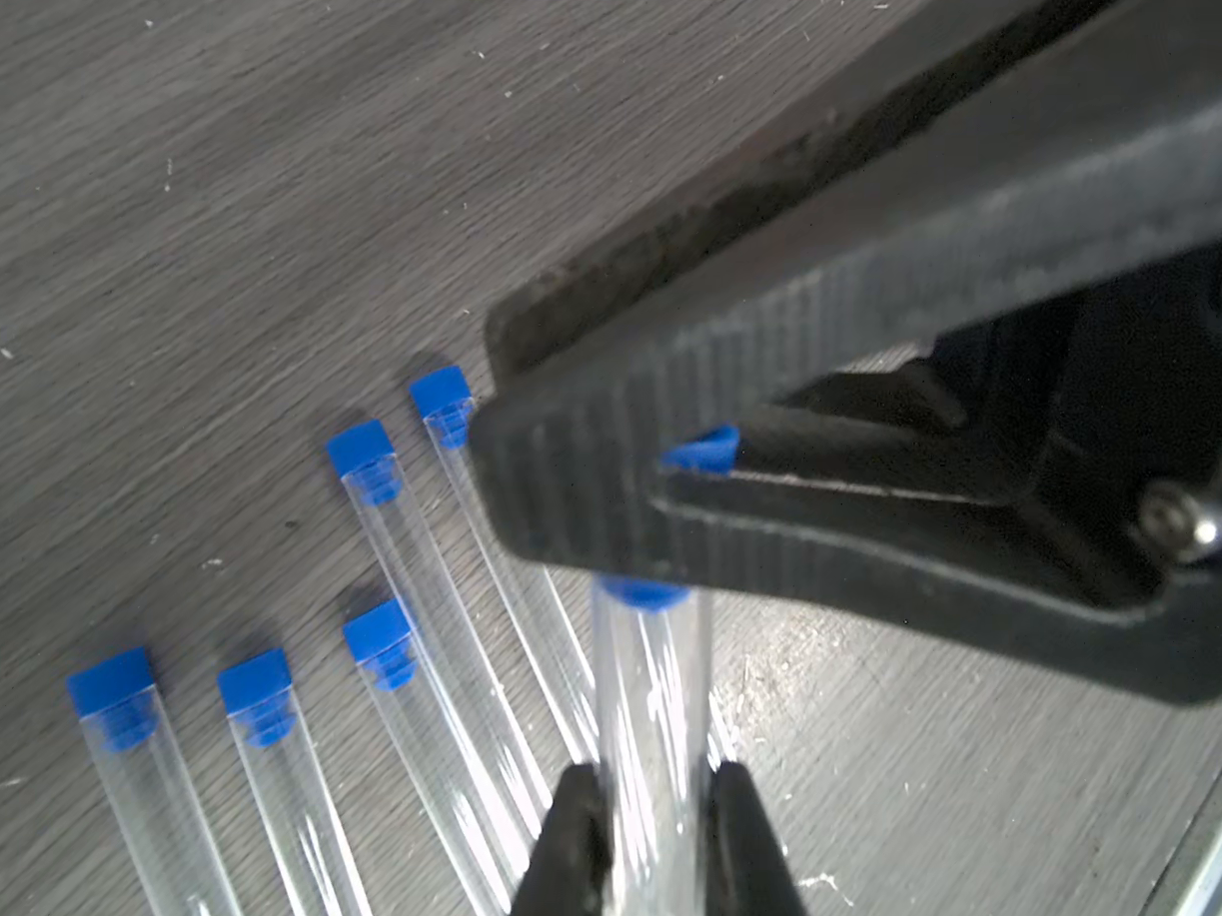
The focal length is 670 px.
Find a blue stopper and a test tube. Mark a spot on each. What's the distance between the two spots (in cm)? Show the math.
Blue stopper: at (255, 685), depth: about 17.5 cm
Test tube: at (115, 693), depth: about 16.8 cm
Gap across the image: about 3.2 cm
Depth gap = 17.5 - 16.8 = 0.7 cm
Total distance = sqrt(gap across the image^2 + depth gap^2) = sqrt(3.2^2 + 0.7^2) = 3.3 cm
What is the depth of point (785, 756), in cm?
22.2
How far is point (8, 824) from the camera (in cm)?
15.9
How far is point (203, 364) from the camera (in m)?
0.184
